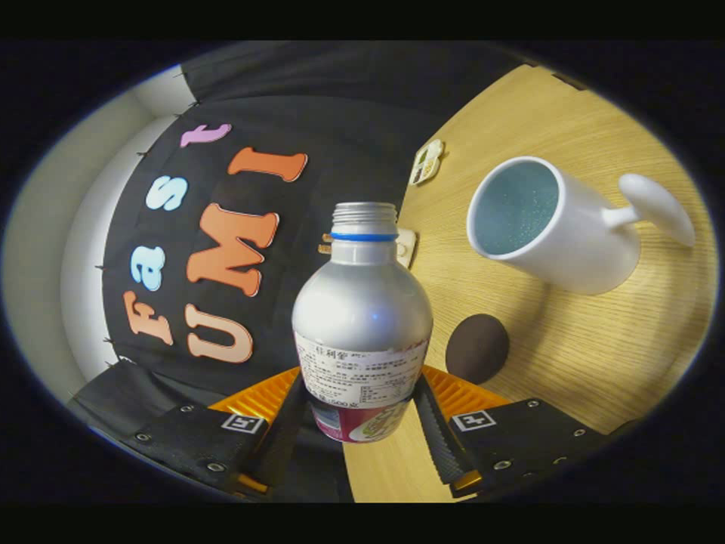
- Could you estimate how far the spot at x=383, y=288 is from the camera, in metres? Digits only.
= 0.097
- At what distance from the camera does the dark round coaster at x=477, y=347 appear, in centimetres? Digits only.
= 24.9
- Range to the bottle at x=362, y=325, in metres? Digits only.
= 0.090
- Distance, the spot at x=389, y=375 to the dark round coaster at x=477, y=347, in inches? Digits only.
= 7.8
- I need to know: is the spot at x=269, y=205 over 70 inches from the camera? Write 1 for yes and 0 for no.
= 0
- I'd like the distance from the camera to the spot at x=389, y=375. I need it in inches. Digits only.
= 3.8
